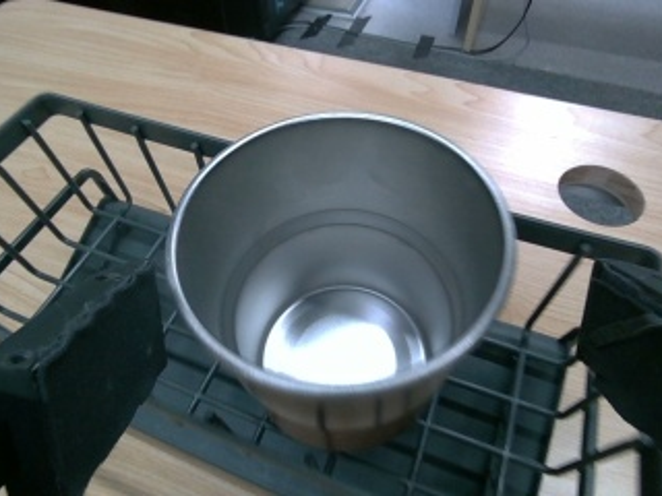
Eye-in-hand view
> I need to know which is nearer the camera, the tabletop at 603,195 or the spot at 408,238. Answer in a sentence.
Of the two, the tabletop at 603,195 and the spot at 408,238, the one nearest the camera is the spot at 408,238.
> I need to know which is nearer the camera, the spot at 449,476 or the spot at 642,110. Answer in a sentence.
Of the two, the spot at 449,476 and the spot at 642,110, the one nearest the camera is the spot at 449,476.
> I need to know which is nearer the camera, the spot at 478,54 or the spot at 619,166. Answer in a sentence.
Of the two, the spot at 478,54 and the spot at 619,166, the one nearest the camera is the spot at 619,166.
